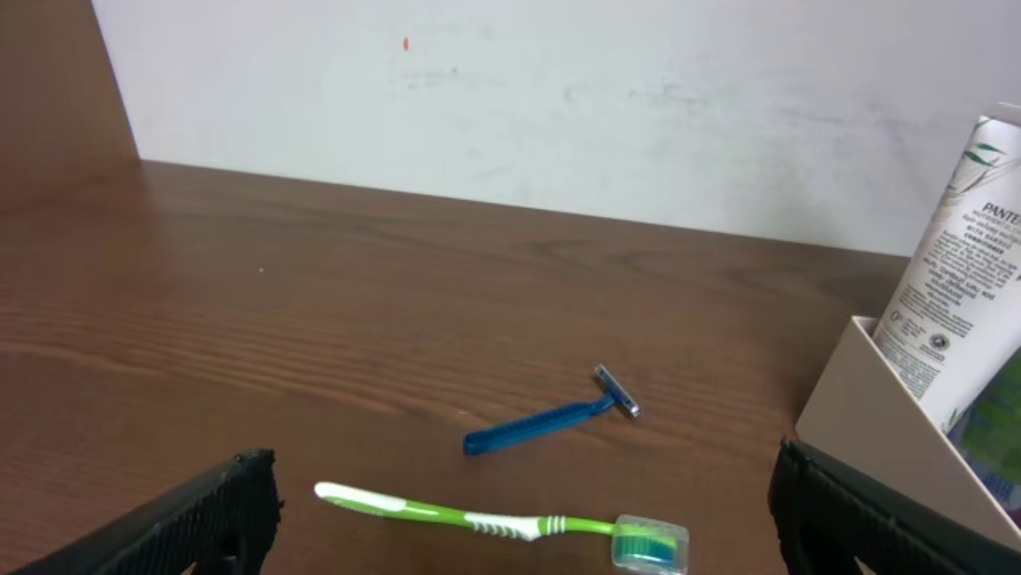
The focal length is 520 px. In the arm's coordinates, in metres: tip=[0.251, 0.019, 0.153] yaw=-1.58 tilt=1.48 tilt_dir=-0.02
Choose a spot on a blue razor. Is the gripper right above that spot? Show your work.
Blue razor: at (487, 440)
Going straight down, the gripper lands: below the image
Gap right in the image ≈ 0.004 m
Gap up in the image ≈ 0.150 m
Image right, in the arm's axes = (cos(yaw), sin(yaw)) = (cos(-1.58), sin(-1.58)) = (-0.009, -1.000)
Image up, in the arm's axes = (-sin(yaw), cos(yaw)) = (1.000, -0.009)
Move = gap right × image right + gap up × image up = 0.004 × (-0.009, -1.000) + 0.150 × (1.000, -0.009) = (0.150, -0.005) m
Goal = tip + move = (0.251, 0.019) + (0.150, -0.005) = (0.401, 0.014) m
Length of the move = √(0.150² + (-0.005)²) = 0.150 m
Lined up (within 0.02 m)? 0.150 ≥ 0.02, so no
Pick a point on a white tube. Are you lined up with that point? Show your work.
White tube: at (948, 329)
Going straight down, the gripper lands: below the image
Gap right in the image ≈ 0.214 m
Gap up in the image ≈ 0.133 m
Image right, in the arm's axes = (cos(yaw), sin(yaw)) = (cos(-1.58), sin(-1.58)) = (-0.009, -1.000)
Image up, in the arm's axes = (-sin(yaw), cos(yaw)) = (1.000, -0.009)
Move = gap right × image right + gap up × image up = 0.214 × (-0.009, -1.000) + 0.133 × (1.000, -0.009) = (0.131, -0.215) m
Goal = tip + move = (0.251, 0.019) + (0.131, -0.215) = (0.382, -0.196) m
Length of the move = √(0.131² + (-0.215)²) = 0.252 m
Lined up (within 0.02 m)? 0.252 ≥ 0.02, so no
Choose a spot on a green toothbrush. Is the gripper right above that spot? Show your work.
Green toothbrush: at (650, 542)
Going straight down, the gripper lands: below the image
Gap right in the image ≈ 0.085 m
Gap up in the image ≈ 0.087 m
Image right, in the arm's axes = (cos(yaw), sin(yaw)) = (cos(-1.58), sin(-1.58)) = (-0.009, -1.000)
Image up, in the arm's axes = (-sin(yaw), cos(yaw)) = (1.000, -0.009)
Move = gap right × image right + gap up × image up = 0.085 × (-0.009, -1.000) + 0.087 × (1.000, -0.009) = (0.086, -0.086) m
Goal = tip + move = (0.251, 0.019) + (0.086, -0.086) = (0.337, -0.067) m
Length of the move = √(0.086² + (-0.086)²) = 0.122 m
Lined up (within 0.02 m)? 0.122 ≥ 0.02, so no
